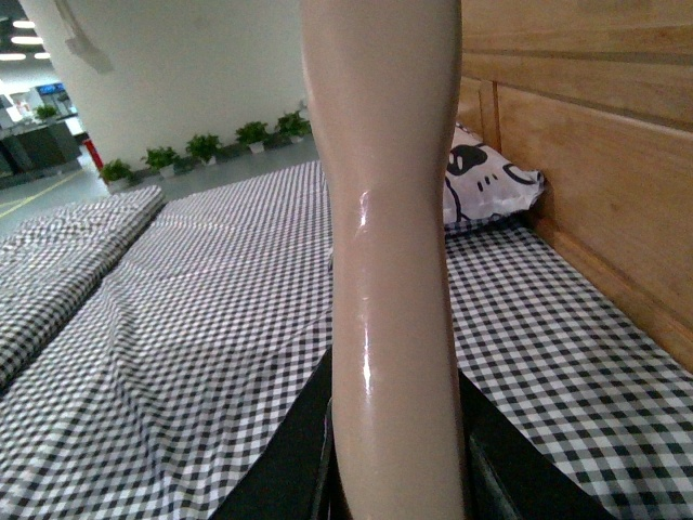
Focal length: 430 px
Please compute the straight-line distance between the point at (141,363) and the beige handle seen at (390,238). [centimeters] Leave out the unit.
76.5
Please compute the straight-line distance between the point at (340,454) and the point at (222,268). [centimeters] Leave out the unit.
97.5
Please compute the straight-line distance between the point at (352,441) and the point at (289,275). [centimeters] Leave out the unit.
82.5
Please compute the straight-line distance between the point at (509,473) and the point at (413,252). [centimeters] Leave out the unit.
4.1
quick q: the point at (141,363) under 30 centimeters from the cam?
No.
I want the one farther from the camera, the point at (289,275) or the beige handle seen at (390,238).
point at (289,275)
